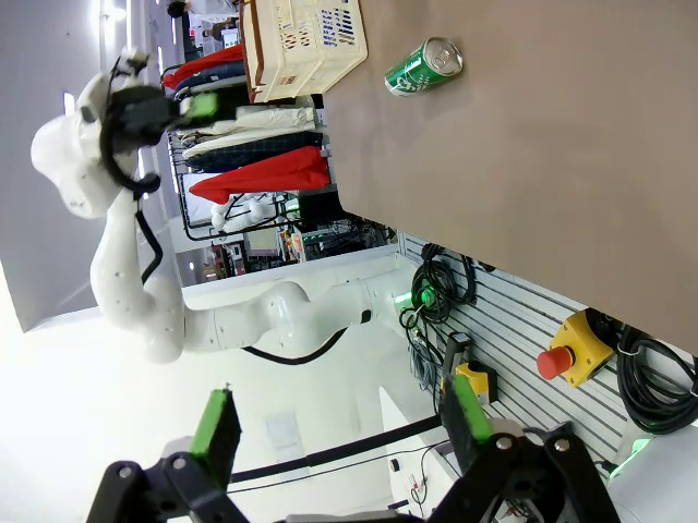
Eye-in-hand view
Is the surface at 233,78 set back farther from the camera than the surface at 609,434?
(A) No
(B) Yes
Answer:
B
Is the surface at 401,363 nearer to the point the photo was taken from than the surface at 383,111?
(A) Yes
(B) No
Answer:
B
Estimate the camera's range to the surface at 616,351.
(A) 901 mm
(B) 414 mm
(C) 280 mm
(D) 611 mm
Answer:
B
What's the depth to the surface at 360,469?
(A) 1982 mm
(B) 7998 mm
(C) 16067 mm
(D) 3981 mm
Answer:
A
Please determine how far apart the surface at 360,469 and the surface at 490,109 are.
(A) 3689 mm
(B) 2041 mm
(C) 1129 mm
(D) 625 mm
Answer:
B
Find the real distance, not the image one, between the surface at 401,363 and the surface at 233,78.
(A) 1773 mm
(B) 2963 mm
Answer:
A
distance from camera to the surface at 490,109?
(A) 546 mm
(B) 390 mm
(C) 279 mm
Answer:
B
